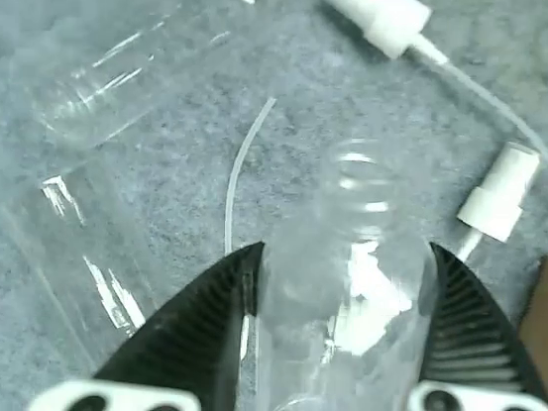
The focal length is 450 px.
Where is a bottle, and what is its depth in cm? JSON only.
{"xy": [347, 284], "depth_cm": 10.1}
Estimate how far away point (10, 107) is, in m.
0.193
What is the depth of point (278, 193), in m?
0.208
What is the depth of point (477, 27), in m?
0.195
